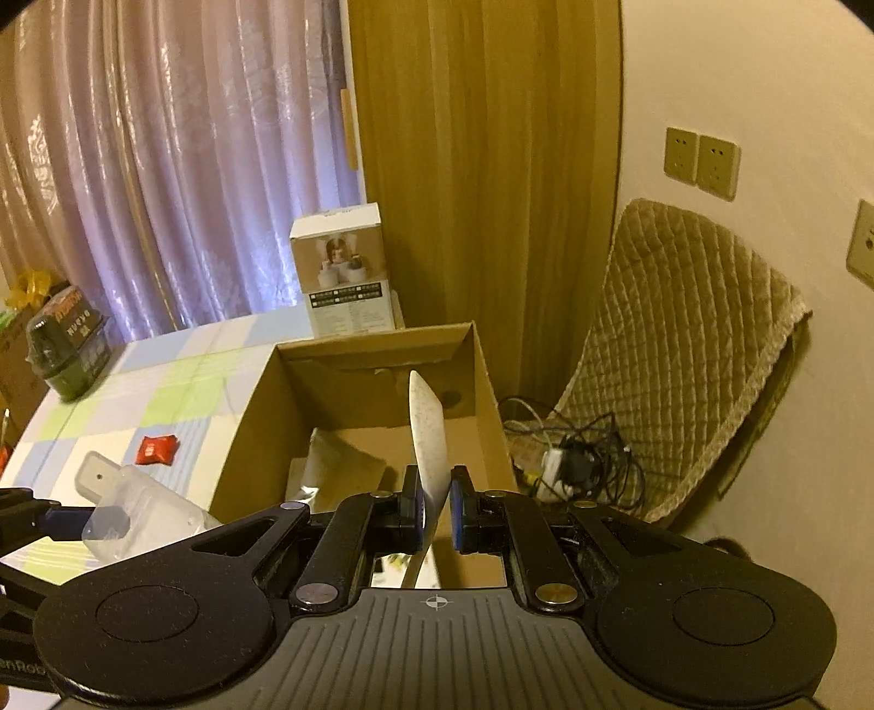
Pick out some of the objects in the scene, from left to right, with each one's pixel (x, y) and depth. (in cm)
- red candy packet: [161, 449], 45.6 cm
- cardboard box: [338, 256], 55.9 cm
- cardboard box: [355, 389], 45.0 cm
- wooden cabinet: [489, 130], 62.2 cm
- black power adapter: [580, 468], 75.8 cm
- beige wall socket: [681, 146], 51.0 cm
- beige quilted chair: [689, 344], 54.2 cm
- beige wall socket: [717, 171], 45.5 cm

